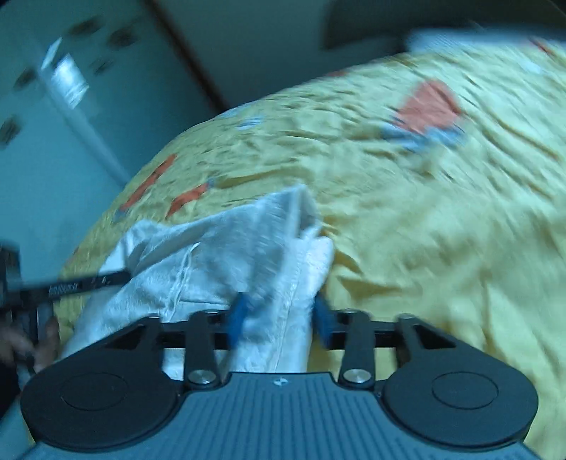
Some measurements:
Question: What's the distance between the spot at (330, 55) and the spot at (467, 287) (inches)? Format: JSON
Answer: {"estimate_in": 51.2}

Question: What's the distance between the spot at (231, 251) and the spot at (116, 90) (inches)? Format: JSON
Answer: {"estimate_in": 49.3}

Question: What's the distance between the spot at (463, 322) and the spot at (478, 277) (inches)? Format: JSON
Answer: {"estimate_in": 1.1}

